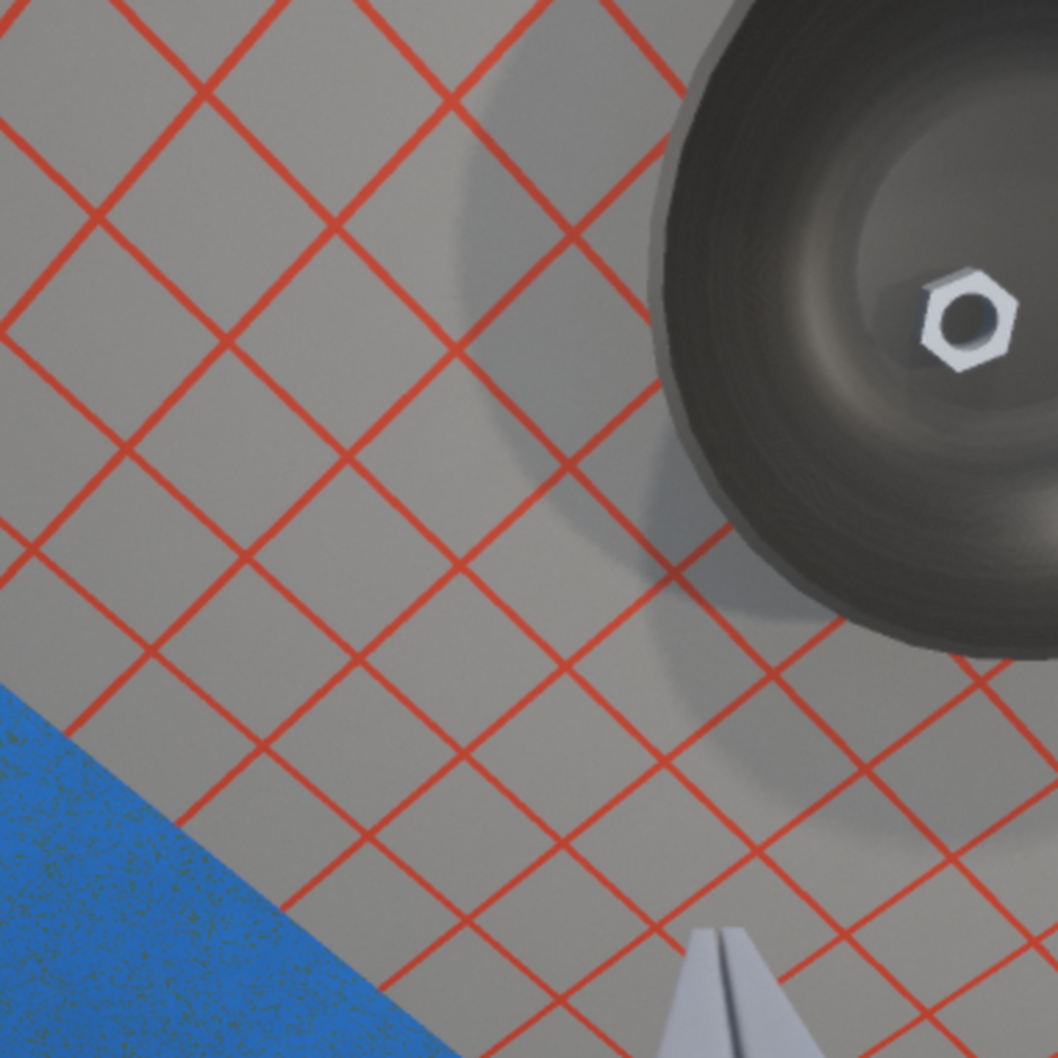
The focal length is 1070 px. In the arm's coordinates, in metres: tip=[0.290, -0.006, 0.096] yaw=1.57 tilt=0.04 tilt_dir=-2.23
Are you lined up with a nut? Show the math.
Nut: pixel (984, 337)
Where the gripper would land: (676, 527)
Error right in the picture ~ 0.069 m
Error up in the picture ~ 0.048 m
Picture right, in the arm's axes = (cos(yaw), sin(yaw)) = (cos(1.57), sin(1.57)) = (0.001, 1.000)
Picture up, in the arm's axes = (-sin(yaw), cos(yaw)) = (-1.000, 0.001)
Move = error right * picture right + error up * picture up = 0.069 * (0.001, 1.000) + 0.048 * (-1.000, 0.001) = (-0.048, 0.069) m
Goal = tip + move = (0.290, -0.006) + (-0.048, 0.069) = (0.242, 0.063) m
Distance to move = sqrt((-0.048)**2 + 0.069**2) = 0.084 m
Lined up (within 0.02 m)? 0.084 >= 0.02, so no
